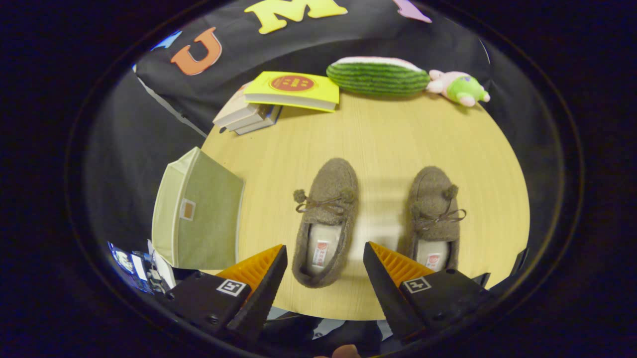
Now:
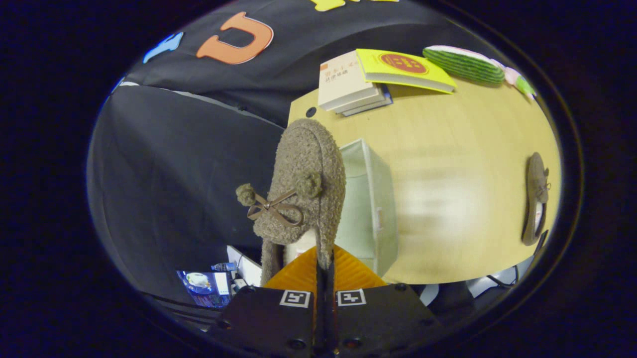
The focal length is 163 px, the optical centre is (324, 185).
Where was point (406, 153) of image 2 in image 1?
[259, 169]
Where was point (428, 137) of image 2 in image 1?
[283, 156]
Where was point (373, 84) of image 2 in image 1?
[250, 105]
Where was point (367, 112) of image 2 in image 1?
[254, 132]
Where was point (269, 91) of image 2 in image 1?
[206, 104]
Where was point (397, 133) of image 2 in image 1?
[262, 151]
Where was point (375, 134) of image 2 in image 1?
[247, 151]
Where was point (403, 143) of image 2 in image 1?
[261, 160]
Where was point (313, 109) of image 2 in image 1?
[225, 126]
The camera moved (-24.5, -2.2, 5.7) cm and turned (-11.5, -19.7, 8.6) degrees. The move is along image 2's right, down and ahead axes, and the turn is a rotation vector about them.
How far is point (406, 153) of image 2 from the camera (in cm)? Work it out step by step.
Match in image 1: (259, 169)
Lens distortion: too large to triangulate
Estimated depth ≈ 36.7 cm
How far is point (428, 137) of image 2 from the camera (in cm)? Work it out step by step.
Match in image 1: (283, 156)
Lens distortion: too large to triangulate
Estimated depth ≈ 33.3 cm
